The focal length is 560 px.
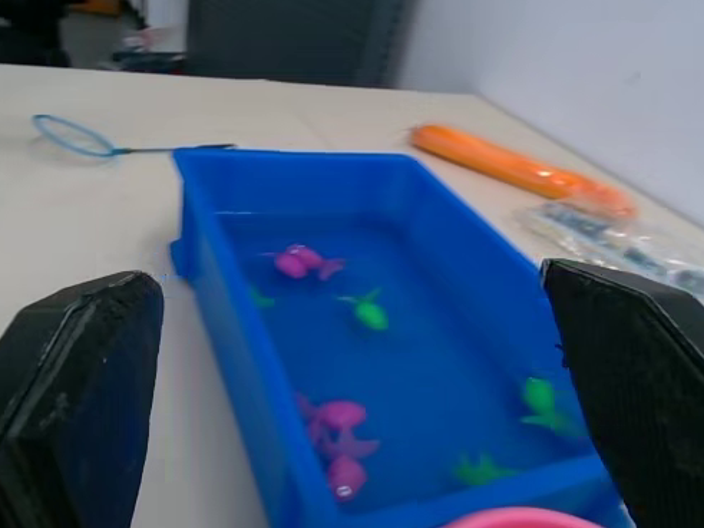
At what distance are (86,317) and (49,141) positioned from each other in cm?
49.1

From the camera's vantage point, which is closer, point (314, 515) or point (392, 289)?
point (314, 515)

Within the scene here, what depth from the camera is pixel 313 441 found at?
0.847ft

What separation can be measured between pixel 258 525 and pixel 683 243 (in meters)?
0.600

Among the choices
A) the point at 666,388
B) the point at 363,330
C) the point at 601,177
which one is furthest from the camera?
the point at 601,177

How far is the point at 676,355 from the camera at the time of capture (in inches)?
2.62

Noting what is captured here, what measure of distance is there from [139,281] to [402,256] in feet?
1.145

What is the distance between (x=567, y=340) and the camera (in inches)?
3.71

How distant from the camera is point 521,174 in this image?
629 millimetres

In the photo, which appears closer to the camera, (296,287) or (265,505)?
(265,505)

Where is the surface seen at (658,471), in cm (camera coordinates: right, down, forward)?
(3.8, 2.6, 7.0)

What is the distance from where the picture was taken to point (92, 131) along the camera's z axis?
1.690 feet

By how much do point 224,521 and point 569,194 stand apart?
52.6 cm

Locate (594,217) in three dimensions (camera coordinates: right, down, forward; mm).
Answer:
(258, -50, 605)

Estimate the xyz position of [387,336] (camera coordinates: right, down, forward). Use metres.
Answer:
(0.022, 0.045, 0.350)

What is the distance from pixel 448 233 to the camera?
0.398m

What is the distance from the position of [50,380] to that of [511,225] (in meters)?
0.532

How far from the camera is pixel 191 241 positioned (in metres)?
0.332

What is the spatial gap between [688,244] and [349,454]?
557mm

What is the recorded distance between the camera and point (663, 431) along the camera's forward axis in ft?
0.227

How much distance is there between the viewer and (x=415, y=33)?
1.125 meters

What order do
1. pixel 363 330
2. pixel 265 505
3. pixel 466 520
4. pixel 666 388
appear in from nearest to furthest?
pixel 666 388, pixel 466 520, pixel 265 505, pixel 363 330

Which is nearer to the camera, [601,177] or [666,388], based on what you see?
[666,388]
